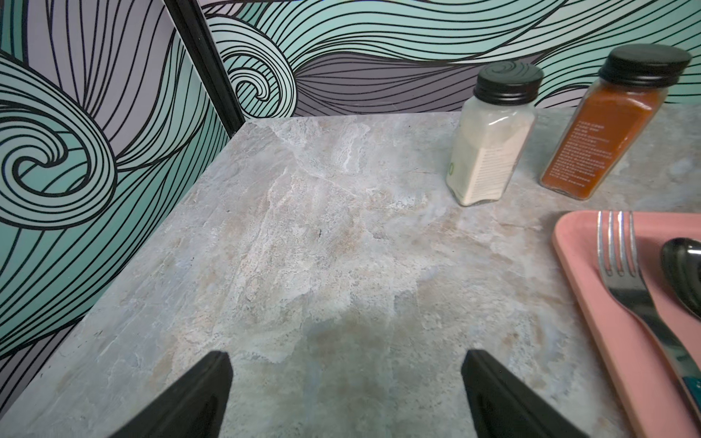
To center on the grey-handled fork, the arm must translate right.
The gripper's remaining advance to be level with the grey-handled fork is 7.5 centimetres.
